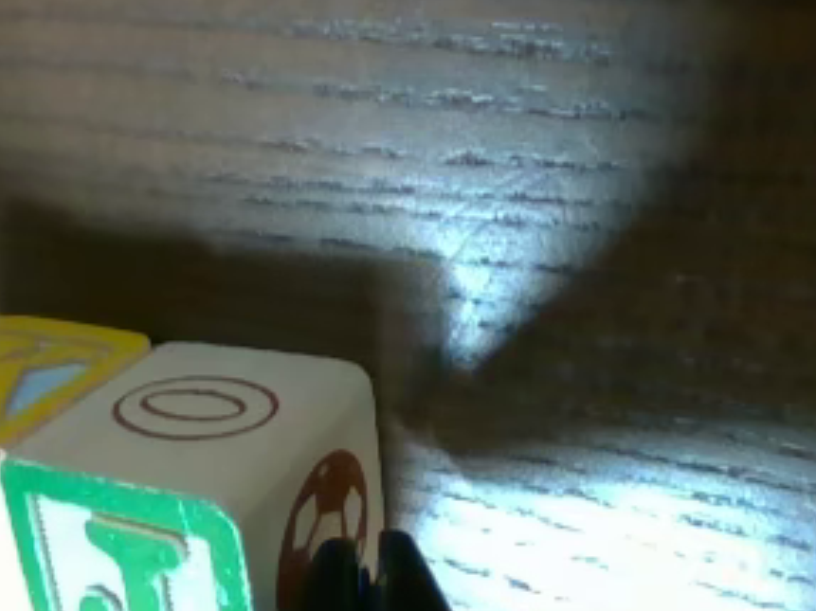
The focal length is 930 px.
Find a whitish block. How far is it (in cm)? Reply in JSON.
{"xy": [197, 476], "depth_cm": 8.7}
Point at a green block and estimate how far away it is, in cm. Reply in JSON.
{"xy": [135, 552], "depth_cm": 8.9}
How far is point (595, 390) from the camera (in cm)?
9.5
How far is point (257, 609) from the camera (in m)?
0.086
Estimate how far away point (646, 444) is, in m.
0.095
